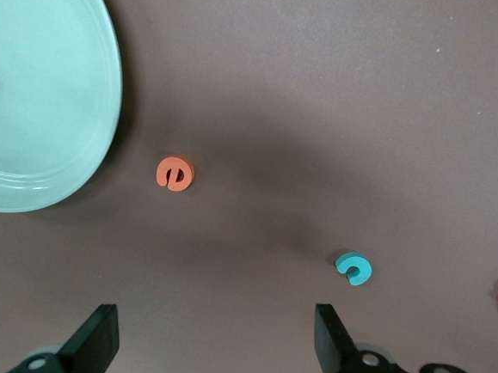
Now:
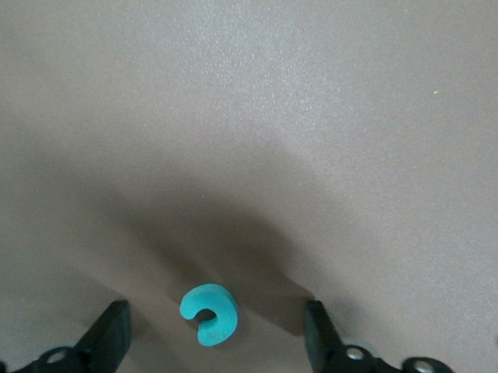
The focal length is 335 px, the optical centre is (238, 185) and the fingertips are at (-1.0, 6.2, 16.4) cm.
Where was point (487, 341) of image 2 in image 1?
out of view
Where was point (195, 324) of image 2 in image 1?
[345, 275]
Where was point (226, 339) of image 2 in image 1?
[366, 281]
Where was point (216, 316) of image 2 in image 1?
[358, 269]
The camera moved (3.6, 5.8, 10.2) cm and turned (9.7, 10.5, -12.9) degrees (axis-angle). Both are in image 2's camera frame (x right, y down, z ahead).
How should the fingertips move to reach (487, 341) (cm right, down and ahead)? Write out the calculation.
In image 1: out of view, so can't triangulate
Estimated depth ≈ 15.0 cm
Right of the camera ≈ 11.3 cm
Down from the camera ≈ 7.1 cm
From the fingertips = (right, down, depth) - fingertips = (11.3, 7.1, 15.0) - (-1.0, 6.2, 16.4) = (12.3, 0.9, -1.4) cm
Would closing now pinch that exact spot? no
